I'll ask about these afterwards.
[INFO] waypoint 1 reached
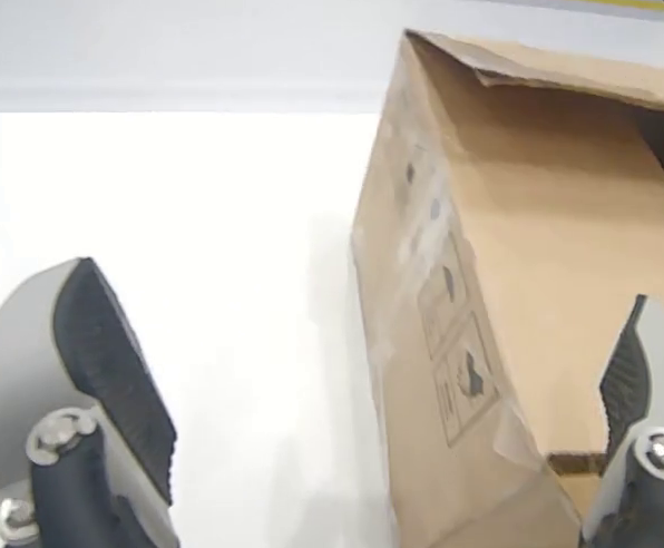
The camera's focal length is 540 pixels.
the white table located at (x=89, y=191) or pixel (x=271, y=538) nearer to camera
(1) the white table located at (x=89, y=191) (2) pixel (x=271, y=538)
(2) pixel (x=271, y=538)
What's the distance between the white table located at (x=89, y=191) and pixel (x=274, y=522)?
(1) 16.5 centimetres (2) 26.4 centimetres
(2) 26.4 centimetres
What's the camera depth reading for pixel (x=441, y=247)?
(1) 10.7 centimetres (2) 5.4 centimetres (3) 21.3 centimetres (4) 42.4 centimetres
(3) 21.3 centimetres
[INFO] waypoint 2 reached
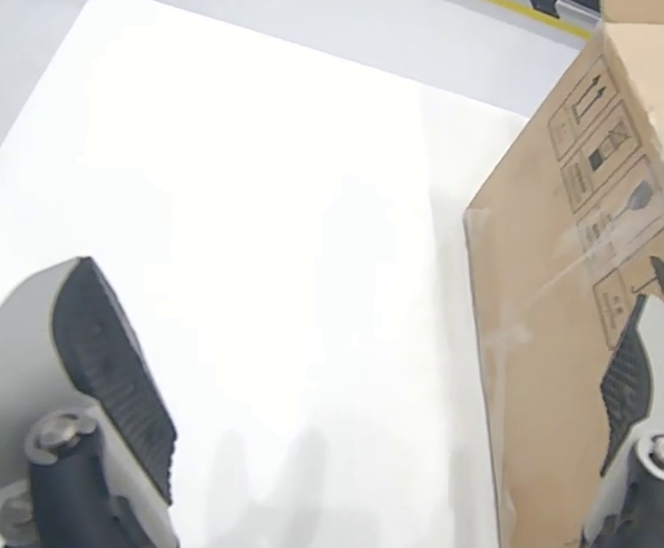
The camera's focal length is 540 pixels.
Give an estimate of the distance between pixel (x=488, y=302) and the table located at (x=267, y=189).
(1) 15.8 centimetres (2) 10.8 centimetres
(1) 15.8 centimetres
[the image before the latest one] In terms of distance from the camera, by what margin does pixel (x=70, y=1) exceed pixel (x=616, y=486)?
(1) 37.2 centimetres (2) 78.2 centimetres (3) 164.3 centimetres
(3) 164.3 centimetres
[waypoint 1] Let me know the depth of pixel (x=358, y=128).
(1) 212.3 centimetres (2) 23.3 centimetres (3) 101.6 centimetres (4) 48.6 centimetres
(4) 48.6 centimetres
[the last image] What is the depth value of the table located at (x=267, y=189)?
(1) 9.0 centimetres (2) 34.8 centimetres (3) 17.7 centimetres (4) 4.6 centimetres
(2) 34.8 centimetres
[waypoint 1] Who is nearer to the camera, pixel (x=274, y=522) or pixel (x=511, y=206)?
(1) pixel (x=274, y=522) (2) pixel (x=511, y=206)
(2) pixel (x=511, y=206)
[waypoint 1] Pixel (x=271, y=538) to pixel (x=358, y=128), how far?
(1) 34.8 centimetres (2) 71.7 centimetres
(1) 34.8 centimetres
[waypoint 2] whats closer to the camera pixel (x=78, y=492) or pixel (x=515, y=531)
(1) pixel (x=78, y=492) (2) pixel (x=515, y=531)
(1) pixel (x=78, y=492)
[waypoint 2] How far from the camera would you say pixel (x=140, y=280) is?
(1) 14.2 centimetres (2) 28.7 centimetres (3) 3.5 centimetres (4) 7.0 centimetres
(2) 28.7 centimetres
